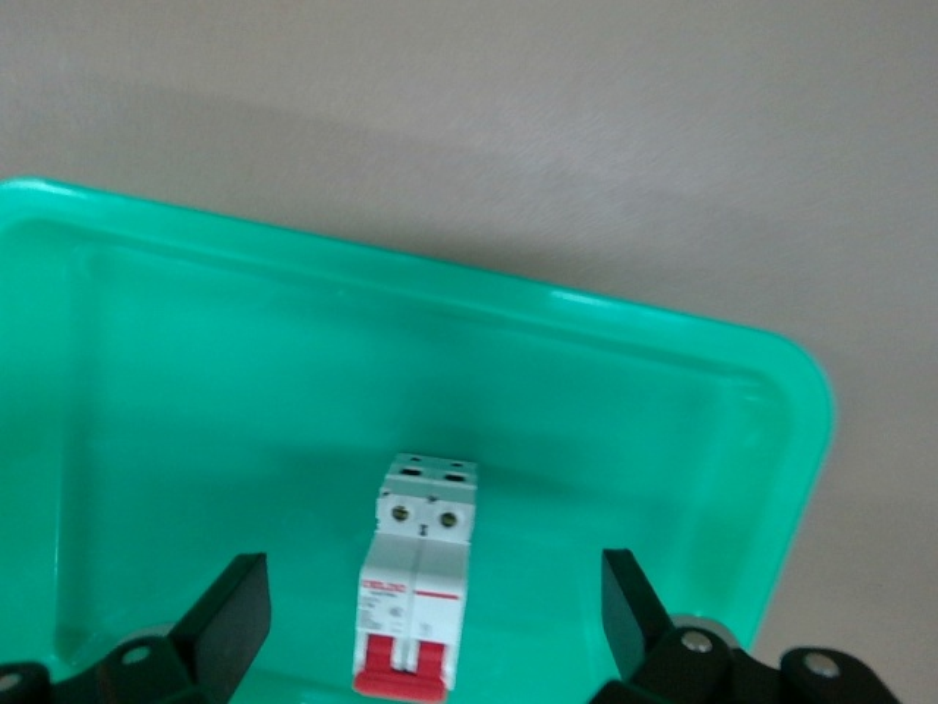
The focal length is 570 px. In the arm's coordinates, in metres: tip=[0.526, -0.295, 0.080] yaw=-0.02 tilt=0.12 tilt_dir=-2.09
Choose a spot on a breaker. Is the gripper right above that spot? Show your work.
Breaker: pixel (418, 588)
Going straight down, the gripper lands at: (449, 489)
Offset right in the image ≈ -0.008 m
Offset up in the image ≈ -0.021 m
Image right, in the arm's axes = (cos(yaw), sin(yaw)) = (cos(-0.02), sin(-0.02)) = (1.000, -0.020)
Image up, in the arm's axes = (-sin(yaw), cos(yaw)) = (0.020, 1.000)
Move = offset right × image right + offset up × image up = -0.008 × (1.000, -0.020) + (-0.021) × (0.020, 1.000) = (-0.008, -0.021) m
New position = tip + move = (0.526, -0.295) + (-0.008, -0.021) = (0.518, -0.316) m
Distance to move = √((-0.008)² + (-0.021)²) = 0.022 m
Lined up (within 0.02 m)? 0.022 ≥ 0.02, so no
